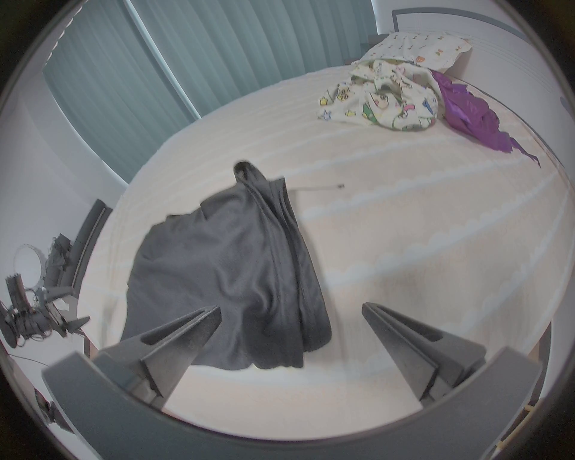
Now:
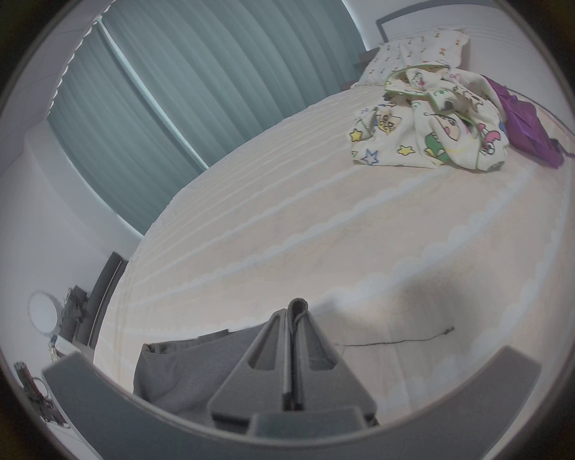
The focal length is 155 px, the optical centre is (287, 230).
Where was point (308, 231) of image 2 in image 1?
[276, 150]
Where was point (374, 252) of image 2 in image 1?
[308, 157]
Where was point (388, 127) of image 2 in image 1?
[344, 97]
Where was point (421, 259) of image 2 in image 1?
[331, 160]
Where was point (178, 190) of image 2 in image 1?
[168, 138]
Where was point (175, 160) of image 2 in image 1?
[169, 108]
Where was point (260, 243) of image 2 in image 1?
[246, 158]
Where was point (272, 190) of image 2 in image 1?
[259, 132]
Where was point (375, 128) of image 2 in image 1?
[336, 97]
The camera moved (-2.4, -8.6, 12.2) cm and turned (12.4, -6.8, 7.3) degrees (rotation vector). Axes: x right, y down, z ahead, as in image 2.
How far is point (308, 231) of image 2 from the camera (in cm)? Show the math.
Same point in image 1: (276, 150)
Lens distortion: too large to triangulate
Depth by eye ~ 17.0 cm
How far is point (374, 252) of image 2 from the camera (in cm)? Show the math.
Same point in image 1: (308, 157)
Lens distortion: too large to triangulate
Depth by eye ~ 11.8 cm
